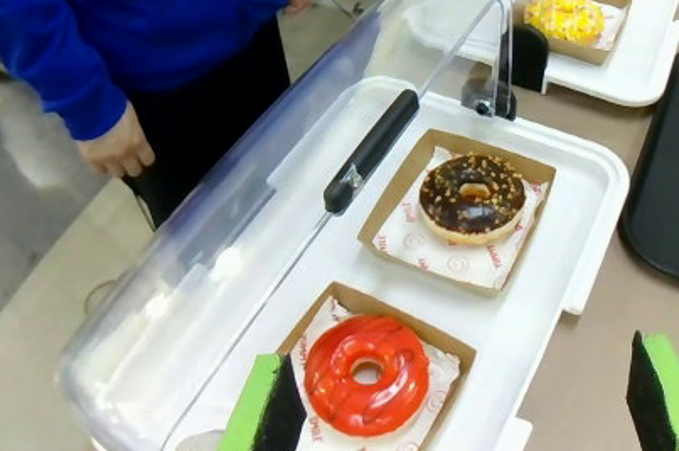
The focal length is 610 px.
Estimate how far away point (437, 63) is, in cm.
42.5
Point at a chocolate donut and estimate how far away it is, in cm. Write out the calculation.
Pixel: (474, 192)
Edge pixels: (420, 200), (524, 200)
Span in the image = 524 - 420 = 104 px
Physical span: about 9.1 cm
Depth = focal length * physical span / span in the image = 610 * 9.1 / 104 = 53.4 cm
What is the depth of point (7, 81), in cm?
217.3
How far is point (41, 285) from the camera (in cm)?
155.6
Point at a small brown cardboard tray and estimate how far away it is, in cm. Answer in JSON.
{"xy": [358, 302], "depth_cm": 46.8}
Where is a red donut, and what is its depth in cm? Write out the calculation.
Pixel: (361, 409)
Edge pixels: (305, 376), (428, 376)
Span in the image = 428 - 305 = 123 px
Physical span: about 8.8 cm
Depth = focal length * physical span / span in the image = 610 * 8.8 / 123 = 43.6 cm
